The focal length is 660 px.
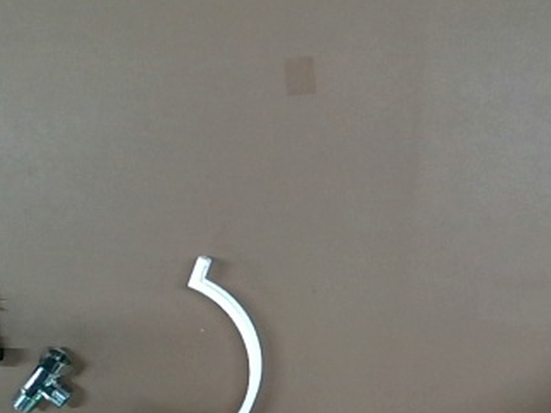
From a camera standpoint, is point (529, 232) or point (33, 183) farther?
point (33, 183)

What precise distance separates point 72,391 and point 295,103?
30.9 centimetres

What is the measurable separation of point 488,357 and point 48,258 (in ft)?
1.25

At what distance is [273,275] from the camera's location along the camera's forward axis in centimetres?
55.4

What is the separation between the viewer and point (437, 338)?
21.33 inches

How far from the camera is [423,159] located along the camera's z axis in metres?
0.54

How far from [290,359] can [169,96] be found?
23.9 cm

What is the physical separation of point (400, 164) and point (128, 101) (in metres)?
0.23

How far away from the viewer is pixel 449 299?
541 mm

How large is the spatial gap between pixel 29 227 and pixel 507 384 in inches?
16.71

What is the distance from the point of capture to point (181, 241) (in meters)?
0.56

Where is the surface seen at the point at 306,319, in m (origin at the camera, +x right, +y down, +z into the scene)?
(0.026, 0.096, 0.551)

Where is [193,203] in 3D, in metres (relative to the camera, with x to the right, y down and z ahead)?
(-0.067, -0.001, 0.560)

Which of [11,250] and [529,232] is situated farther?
[11,250]

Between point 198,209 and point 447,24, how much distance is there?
25.1 cm

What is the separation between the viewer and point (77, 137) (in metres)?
0.57

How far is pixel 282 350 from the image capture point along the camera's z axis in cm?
55.3

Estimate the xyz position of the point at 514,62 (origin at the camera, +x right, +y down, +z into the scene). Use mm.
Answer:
(194, -116, 538)

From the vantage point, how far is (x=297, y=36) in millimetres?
553

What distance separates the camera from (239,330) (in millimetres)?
550
